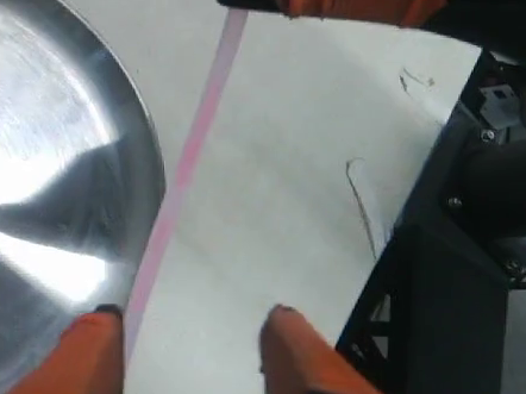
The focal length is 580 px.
Centering the claw on the thin pink stick means moving it 27 millimeters right and 38 millimeters up.
The gripper's remaining advance to be level with the thin pink stick is 312 millimeters.
